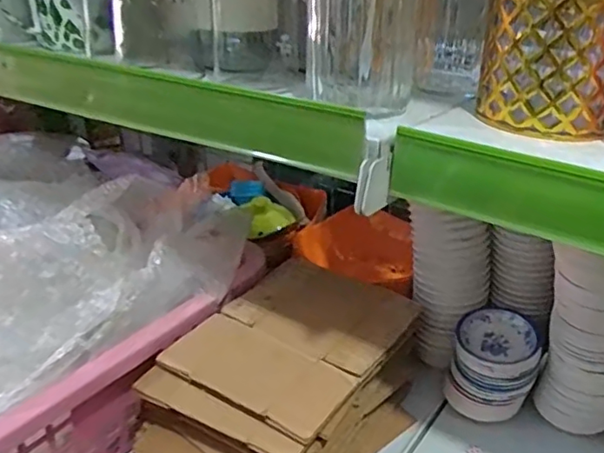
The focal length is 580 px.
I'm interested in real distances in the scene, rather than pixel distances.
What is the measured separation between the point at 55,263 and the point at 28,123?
798mm

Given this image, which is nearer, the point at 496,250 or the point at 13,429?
the point at 13,429

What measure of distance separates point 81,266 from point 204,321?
4.57 inches

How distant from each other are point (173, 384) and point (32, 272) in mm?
151

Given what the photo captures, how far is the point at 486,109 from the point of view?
392 millimetres

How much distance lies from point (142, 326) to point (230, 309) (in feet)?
0.256

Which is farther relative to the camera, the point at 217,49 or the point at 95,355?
the point at 95,355

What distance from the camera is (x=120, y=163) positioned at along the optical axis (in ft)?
3.227

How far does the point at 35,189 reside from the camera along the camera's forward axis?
28.48 inches

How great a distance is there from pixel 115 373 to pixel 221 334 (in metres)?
0.091

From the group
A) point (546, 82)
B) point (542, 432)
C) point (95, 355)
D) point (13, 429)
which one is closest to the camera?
point (546, 82)

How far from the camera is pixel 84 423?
55.0cm

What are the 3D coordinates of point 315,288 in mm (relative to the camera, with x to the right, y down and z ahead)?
(18, 67, 644)

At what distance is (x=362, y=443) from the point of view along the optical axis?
1.932 feet

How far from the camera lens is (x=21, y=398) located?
1.596ft

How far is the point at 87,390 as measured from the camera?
50.9 cm

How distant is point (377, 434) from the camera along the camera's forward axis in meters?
0.602

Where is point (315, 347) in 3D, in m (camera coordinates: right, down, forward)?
(0.016, 0.111, 0.547)

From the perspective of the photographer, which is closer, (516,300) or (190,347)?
(190,347)

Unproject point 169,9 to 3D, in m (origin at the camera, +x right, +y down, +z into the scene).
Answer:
(-0.099, -0.168, 0.481)

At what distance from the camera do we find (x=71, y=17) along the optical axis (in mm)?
567

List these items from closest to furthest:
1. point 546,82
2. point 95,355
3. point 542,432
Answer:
point 546,82
point 95,355
point 542,432

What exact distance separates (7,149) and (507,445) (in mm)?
682
